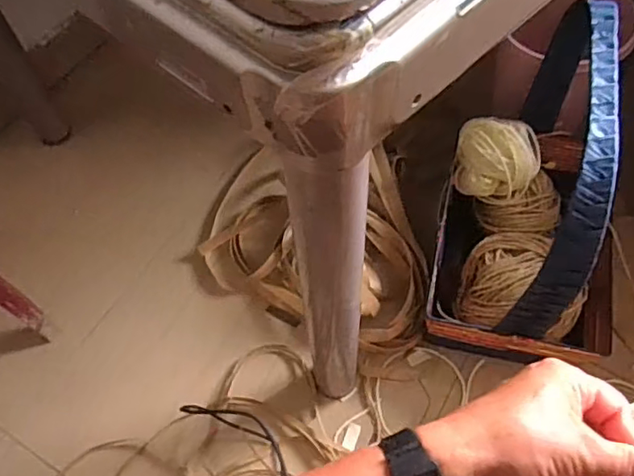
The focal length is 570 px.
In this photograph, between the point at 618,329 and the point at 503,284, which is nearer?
the point at 503,284

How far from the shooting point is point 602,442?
0.316m

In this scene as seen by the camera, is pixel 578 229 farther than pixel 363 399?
No

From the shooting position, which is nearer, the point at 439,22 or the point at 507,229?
the point at 439,22

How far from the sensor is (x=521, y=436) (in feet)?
1.002

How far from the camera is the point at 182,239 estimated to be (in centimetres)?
114.0

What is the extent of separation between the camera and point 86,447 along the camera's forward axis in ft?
3.063

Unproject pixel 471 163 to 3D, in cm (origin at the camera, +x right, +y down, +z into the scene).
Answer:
(27.5, -13.2, 101.1)

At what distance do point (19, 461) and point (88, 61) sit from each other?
83.3 cm

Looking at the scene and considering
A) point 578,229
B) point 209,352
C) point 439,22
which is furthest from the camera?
point 209,352

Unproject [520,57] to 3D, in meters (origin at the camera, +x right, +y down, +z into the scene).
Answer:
(0.394, -0.349, 1.100)

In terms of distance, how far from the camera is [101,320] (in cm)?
104.6

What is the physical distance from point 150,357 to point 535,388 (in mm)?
815

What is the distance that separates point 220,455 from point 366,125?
71.3 centimetres

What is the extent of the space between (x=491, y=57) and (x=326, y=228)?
2.688 ft

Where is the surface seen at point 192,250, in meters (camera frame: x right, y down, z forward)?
(-0.244, 0.025, 1.112)

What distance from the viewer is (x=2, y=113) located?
1.263 metres

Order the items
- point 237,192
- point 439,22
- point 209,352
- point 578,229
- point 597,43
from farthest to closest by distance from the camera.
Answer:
point 237,192
point 209,352
point 597,43
point 578,229
point 439,22

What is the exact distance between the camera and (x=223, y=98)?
38.8 centimetres

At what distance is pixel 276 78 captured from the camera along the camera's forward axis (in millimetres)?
330

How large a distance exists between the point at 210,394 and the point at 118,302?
0.257 meters

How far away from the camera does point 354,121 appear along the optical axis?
360 mm

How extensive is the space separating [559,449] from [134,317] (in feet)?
2.885
